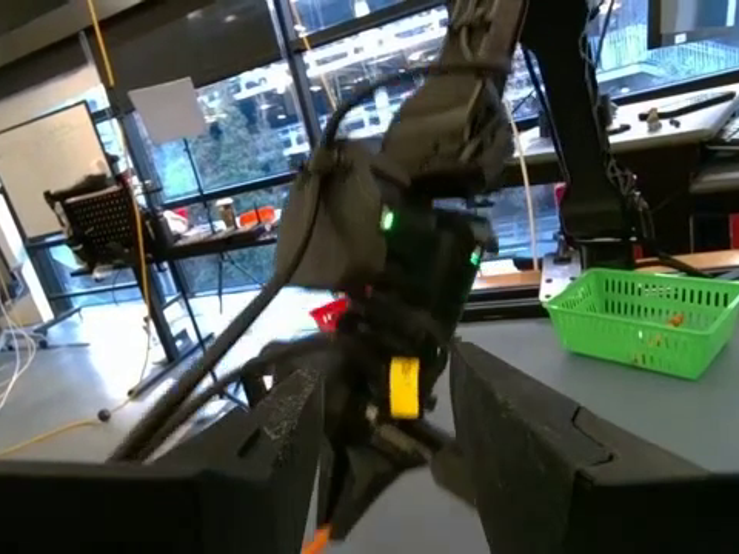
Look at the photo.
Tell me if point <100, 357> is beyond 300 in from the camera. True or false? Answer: False
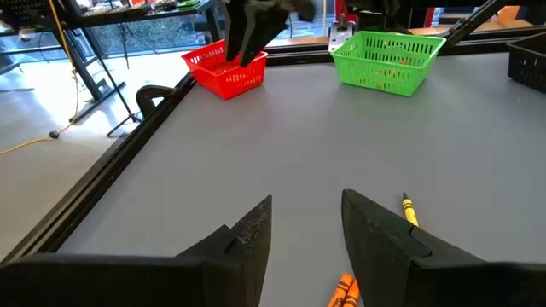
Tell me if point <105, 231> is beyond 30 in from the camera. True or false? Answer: False
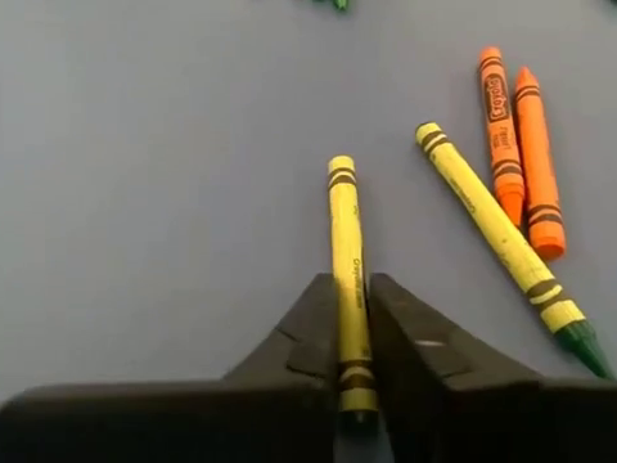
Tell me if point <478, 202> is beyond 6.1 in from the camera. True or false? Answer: False
